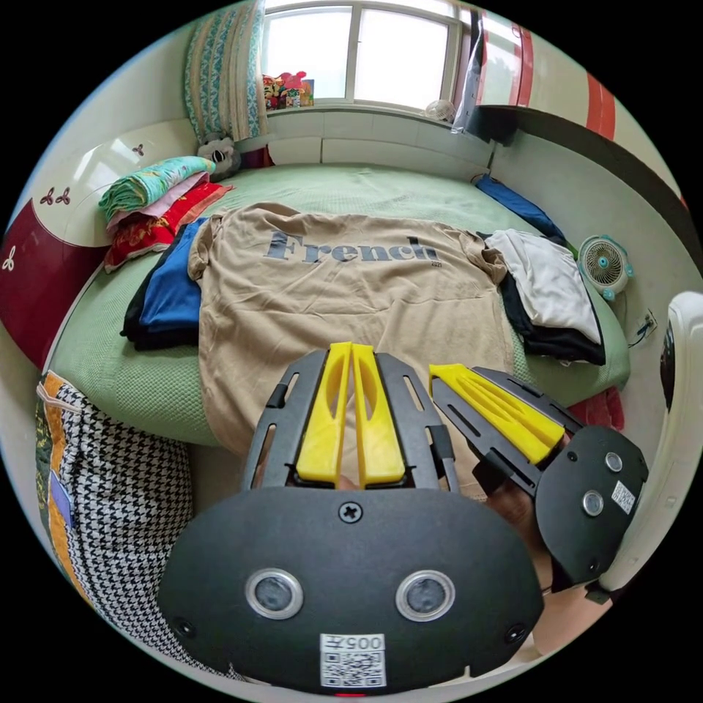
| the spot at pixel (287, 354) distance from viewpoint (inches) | 10.9 |
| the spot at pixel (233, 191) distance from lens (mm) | 711 |
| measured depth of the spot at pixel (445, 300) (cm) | 34.1 |
